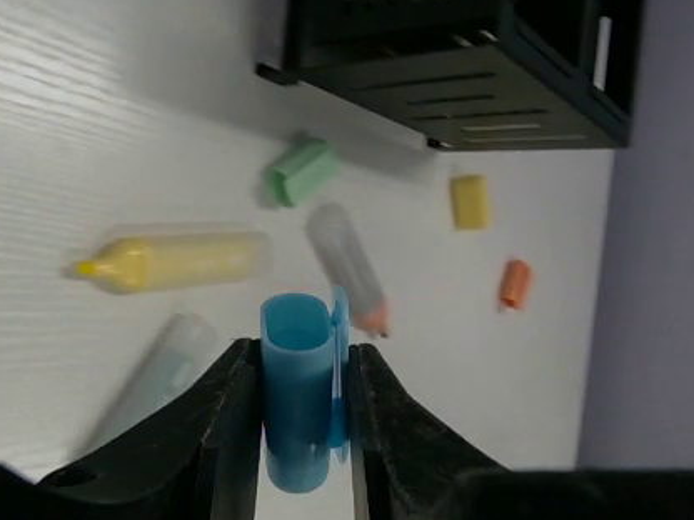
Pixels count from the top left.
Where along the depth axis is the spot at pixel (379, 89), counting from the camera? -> Around 12.7 inches.
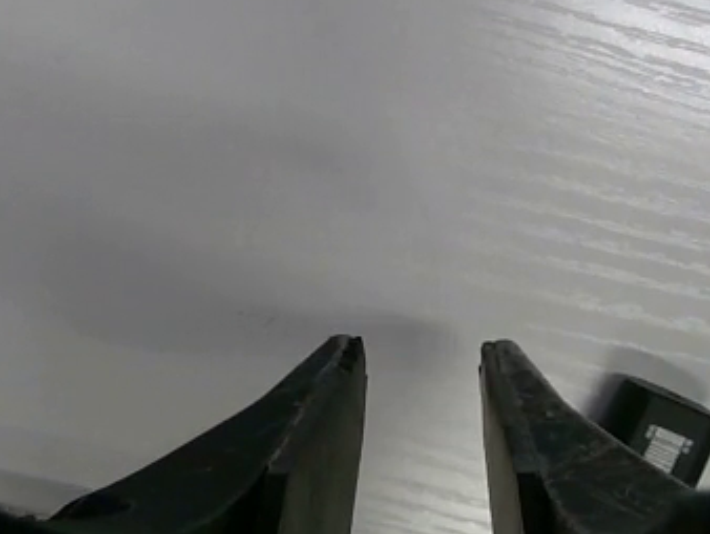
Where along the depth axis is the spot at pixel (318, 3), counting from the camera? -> Around 6.4 inches.
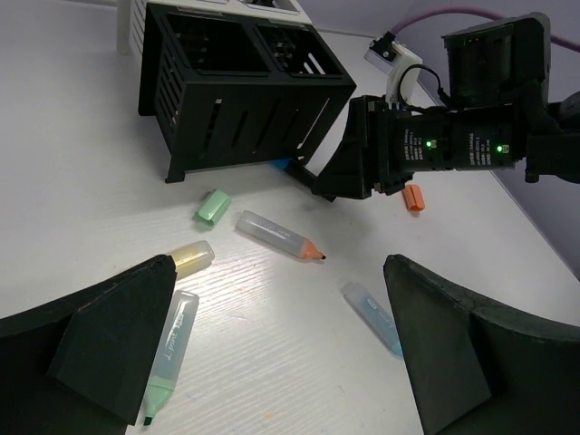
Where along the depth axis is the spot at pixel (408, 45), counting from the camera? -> Around 32.5 inches.
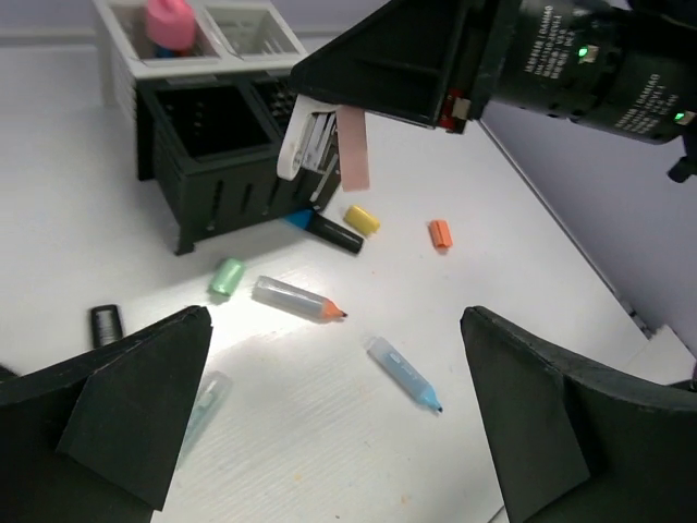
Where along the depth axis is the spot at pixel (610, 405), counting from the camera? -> Around 2.6 inches.
